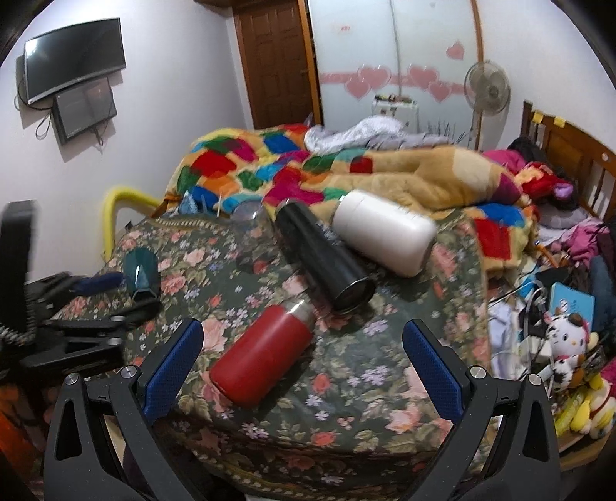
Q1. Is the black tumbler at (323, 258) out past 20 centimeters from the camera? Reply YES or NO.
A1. YES.

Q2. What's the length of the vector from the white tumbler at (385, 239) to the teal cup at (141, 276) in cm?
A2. 36.7 centimeters.

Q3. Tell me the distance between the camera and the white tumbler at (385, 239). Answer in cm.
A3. 27.8 centimeters.

